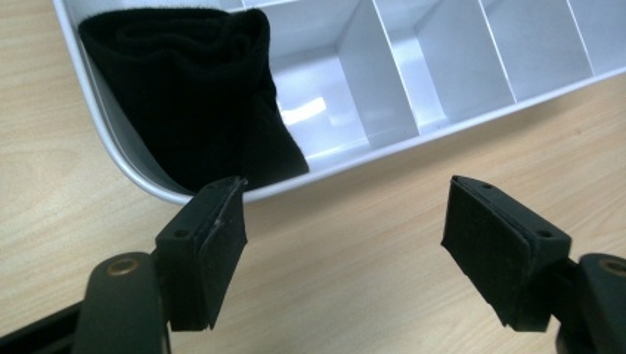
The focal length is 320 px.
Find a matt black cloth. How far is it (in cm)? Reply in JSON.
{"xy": [180, 58], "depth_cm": 11.2}
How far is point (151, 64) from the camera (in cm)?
10.8
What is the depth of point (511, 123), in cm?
24.0
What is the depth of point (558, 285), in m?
0.07
